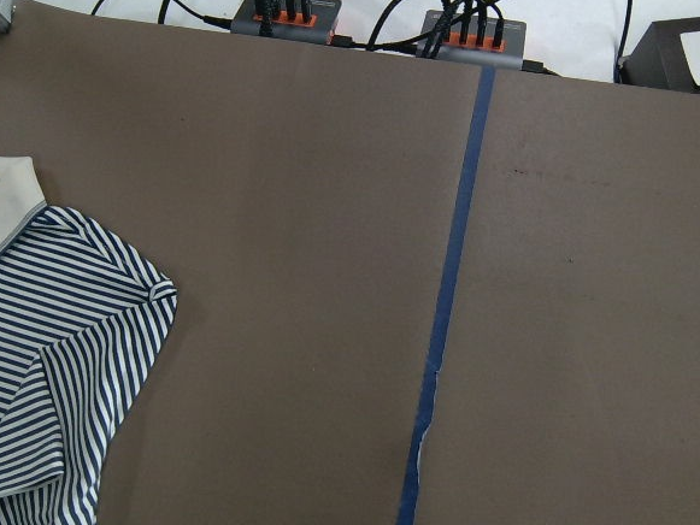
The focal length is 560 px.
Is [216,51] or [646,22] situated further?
[646,22]

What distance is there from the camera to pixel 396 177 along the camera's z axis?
0.390 metres

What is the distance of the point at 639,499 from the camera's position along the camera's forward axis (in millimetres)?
325

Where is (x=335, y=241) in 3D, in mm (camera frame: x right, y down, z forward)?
(-10, -14, 382)

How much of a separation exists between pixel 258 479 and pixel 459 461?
4.91 inches

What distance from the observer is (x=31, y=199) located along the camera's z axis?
39.7 cm

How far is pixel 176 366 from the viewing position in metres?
0.372

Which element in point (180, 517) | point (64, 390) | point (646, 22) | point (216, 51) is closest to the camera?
point (180, 517)

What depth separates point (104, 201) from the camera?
407mm

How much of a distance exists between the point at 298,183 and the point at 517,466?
234 mm

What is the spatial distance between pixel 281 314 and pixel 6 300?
19.6 cm

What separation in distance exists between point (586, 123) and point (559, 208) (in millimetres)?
67

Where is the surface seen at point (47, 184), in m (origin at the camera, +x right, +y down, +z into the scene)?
(-0.224, -0.058, 0.415)

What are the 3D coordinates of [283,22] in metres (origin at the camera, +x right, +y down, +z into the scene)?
(-0.061, -0.223, 0.516)

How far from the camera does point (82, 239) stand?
0.396 meters

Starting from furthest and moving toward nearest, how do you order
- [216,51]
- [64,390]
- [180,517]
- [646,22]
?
[646,22]
[216,51]
[64,390]
[180,517]

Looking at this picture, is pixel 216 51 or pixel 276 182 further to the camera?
pixel 216 51

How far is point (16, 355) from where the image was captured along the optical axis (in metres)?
0.382

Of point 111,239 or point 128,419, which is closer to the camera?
point 128,419

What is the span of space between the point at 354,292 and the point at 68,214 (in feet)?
0.697

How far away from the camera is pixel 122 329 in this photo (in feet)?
1.228

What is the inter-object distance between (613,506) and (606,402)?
5.9cm

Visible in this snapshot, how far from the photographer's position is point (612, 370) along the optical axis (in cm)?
34.5
